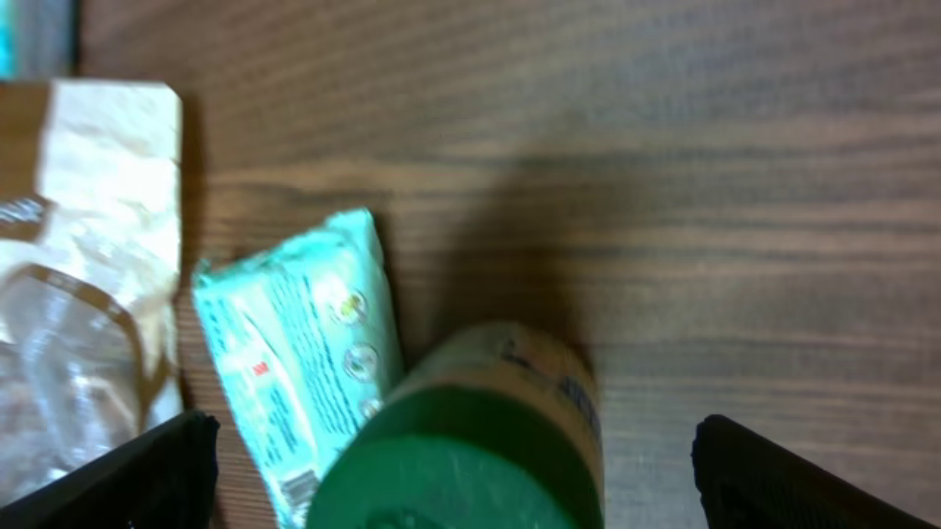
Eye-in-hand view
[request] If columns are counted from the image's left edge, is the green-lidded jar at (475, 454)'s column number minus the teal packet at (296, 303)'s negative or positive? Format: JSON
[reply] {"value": "positive"}
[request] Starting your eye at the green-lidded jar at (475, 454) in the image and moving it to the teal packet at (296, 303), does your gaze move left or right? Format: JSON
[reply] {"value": "left"}
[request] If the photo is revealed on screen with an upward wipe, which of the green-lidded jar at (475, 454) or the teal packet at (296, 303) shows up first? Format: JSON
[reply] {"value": "the green-lidded jar"}
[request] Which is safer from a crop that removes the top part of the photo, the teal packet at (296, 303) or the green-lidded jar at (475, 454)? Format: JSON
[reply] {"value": "the green-lidded jar"}
